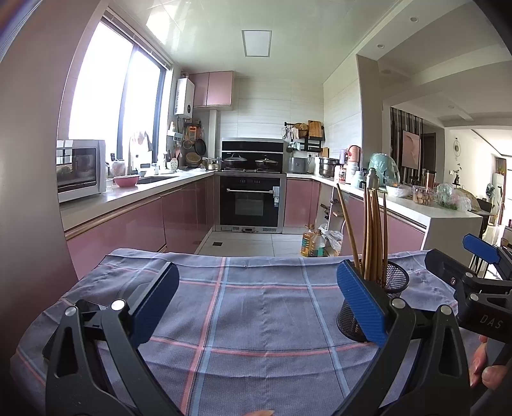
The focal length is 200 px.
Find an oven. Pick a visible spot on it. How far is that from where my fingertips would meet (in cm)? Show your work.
Where the fingertips would meet: pixel (257, 258), depth ~ 13.1 cm
Oven: pixel (251, 200), depth ~ 249.8 cm
Ahead = object depth - fingertip depth = 249.8 - 13.1 = 236.7 cm
Right of the fingertips ~ -7.5 cm
Down from the fingertips ~ -12.3 cm
Straight-line distance = sqrt(ahead**2 + right**2 + down**2) = sqrt(236.7**2 + (-7.5)**2 + (-12.3)**2) = 237.1 cm
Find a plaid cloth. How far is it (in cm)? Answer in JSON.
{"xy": [246, 337], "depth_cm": 22.6}
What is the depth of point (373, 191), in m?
0.287
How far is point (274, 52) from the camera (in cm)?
180.9
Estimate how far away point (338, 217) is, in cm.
173.3
